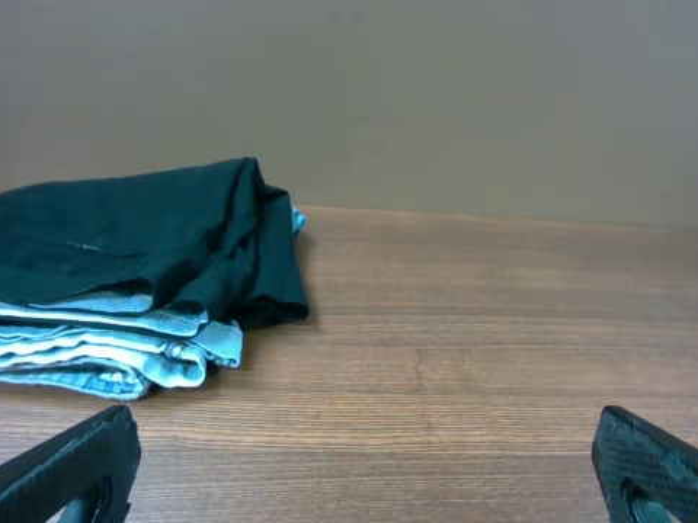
distance from the clothes located at <95, 231> to the spot at pixel <612, 429> (inches)?
=> 17.1
Say which is nearer to the lens: the clothes located at <95, 231> or the spot at pixel <218, 456>.
=> spot at pixel <218, 456>
At what distance from the camera does the spot at pixel <362, 121> appear (inches)?
=> 22.2
How far is the spot at pixel <612, 429> from me, looking through this camera (inches)?
=> 3.4
